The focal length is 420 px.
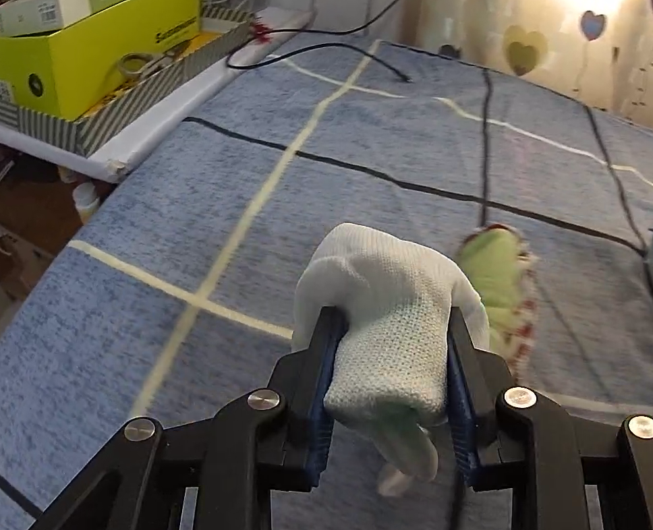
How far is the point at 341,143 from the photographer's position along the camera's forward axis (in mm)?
346

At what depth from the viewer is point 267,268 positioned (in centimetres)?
25.7

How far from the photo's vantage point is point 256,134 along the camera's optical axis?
34.3cm

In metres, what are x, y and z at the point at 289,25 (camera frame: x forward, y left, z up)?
(0.566, 0.068, 0.366)

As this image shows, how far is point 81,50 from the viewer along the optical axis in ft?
1.01

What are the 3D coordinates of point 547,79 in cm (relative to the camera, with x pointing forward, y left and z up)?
(49.7, -31.8, 26.7)

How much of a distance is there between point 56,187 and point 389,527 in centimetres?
76.9

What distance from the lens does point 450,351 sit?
9.6 cm

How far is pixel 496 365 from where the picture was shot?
0.295 ft

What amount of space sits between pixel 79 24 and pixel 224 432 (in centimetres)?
39.1

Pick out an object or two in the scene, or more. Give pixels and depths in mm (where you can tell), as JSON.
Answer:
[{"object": "white shelf", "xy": [152, 140], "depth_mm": 339}, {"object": "black cable", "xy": [334, 44]}, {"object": "lime-green box", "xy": [85, 51], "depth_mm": 312}, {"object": "rolled white sock", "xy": [381, 301], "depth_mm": 104}]

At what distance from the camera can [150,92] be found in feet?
1.17

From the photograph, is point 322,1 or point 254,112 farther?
point 322,1

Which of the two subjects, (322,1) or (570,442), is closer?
(570,442)

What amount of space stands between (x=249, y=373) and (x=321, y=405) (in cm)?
13.8

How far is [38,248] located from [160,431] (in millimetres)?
684

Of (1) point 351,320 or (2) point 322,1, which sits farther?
(2) point 322,1

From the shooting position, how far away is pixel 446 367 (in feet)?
0.31
